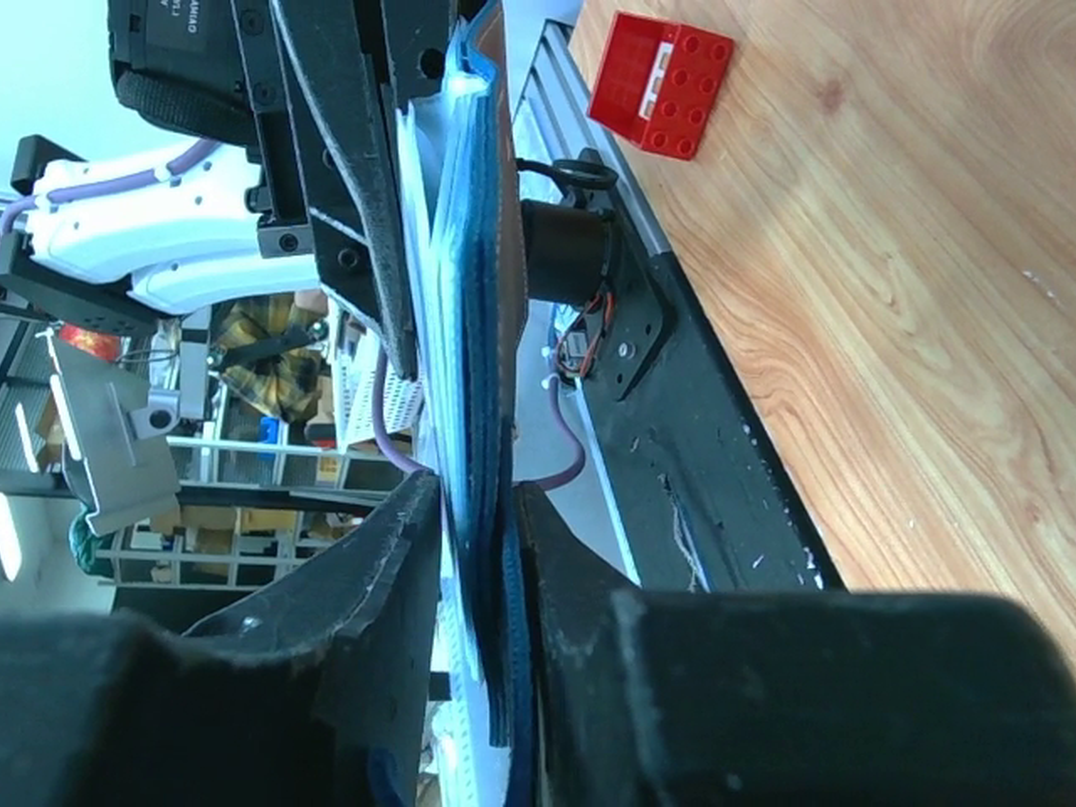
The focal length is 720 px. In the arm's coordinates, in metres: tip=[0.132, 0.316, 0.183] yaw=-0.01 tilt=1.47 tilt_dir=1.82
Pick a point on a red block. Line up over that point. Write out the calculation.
Red block: at (664, 58)
Spot straight below the gripper: (1043, 544)
Gap right in the image ≈ -0.092 m
Gap up in the image ≈ 0.277 m
Image right, in the arm's axes = (cos(yaw), sin(yaw)) = (cos(-0.01), sin(-0.01)) = (1.000, -0.010)
Image up, in the arm's axes = (-sin(yaw), cos(yaw)) = (0.010, 1.000)
Move = gap right · image right + gap up · image up = -0.092 · (1.000, -0.010) + 0.277 · (0.010, 1.000) = (-0.089, 0.278) m
New position = tip + move = (0.132, 0.316) + (-0.089, 0.278) = (0.043, 0.594) m
Distance to move = √((-0.089)² + 0.278²) = 0.292 m
Lined up before the move (within 0.02 m)? 0.292 ≥ 0.02, so no
